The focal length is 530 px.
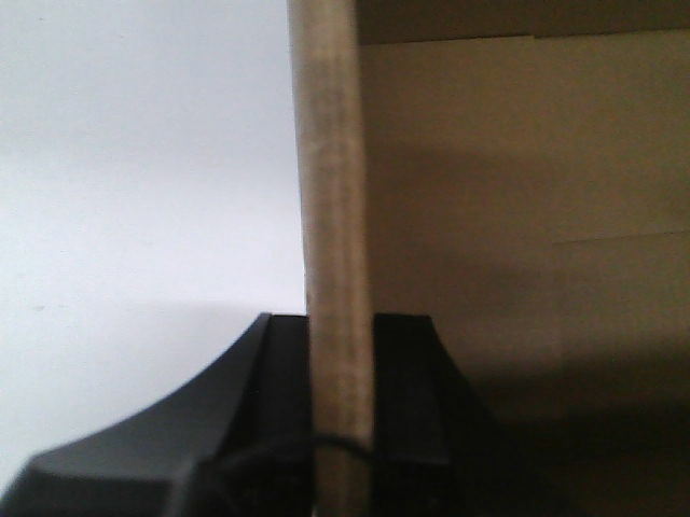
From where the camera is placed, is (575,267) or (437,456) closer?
(437,456)

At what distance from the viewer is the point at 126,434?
0.066 meters

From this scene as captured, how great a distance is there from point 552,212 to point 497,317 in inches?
2.74

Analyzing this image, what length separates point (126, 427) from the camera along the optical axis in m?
0.068

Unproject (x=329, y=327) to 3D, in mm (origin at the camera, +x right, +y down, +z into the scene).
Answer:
(0, 13, 75)

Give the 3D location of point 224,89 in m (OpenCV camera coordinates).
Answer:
(-0.082, -0.110, 0.408)

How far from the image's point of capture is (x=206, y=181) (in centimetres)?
38.7

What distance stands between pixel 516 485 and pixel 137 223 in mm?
352

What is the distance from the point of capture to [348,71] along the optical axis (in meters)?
0.071

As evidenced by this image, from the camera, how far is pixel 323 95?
7.1 centimetres

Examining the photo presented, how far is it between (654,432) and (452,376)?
0.285 meters

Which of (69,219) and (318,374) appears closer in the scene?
(318,374)

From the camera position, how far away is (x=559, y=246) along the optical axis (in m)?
0.311

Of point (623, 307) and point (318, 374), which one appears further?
point (623, 307)

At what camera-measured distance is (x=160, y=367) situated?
1.143 feet

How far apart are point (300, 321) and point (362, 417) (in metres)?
0.034

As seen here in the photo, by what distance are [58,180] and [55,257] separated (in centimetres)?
5.7

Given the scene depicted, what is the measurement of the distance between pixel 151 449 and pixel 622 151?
0.330m

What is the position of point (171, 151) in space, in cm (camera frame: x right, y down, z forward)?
(-11.7, -6.1, 39.1)

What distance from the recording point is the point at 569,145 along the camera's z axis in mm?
311

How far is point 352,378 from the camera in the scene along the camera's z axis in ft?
0.246
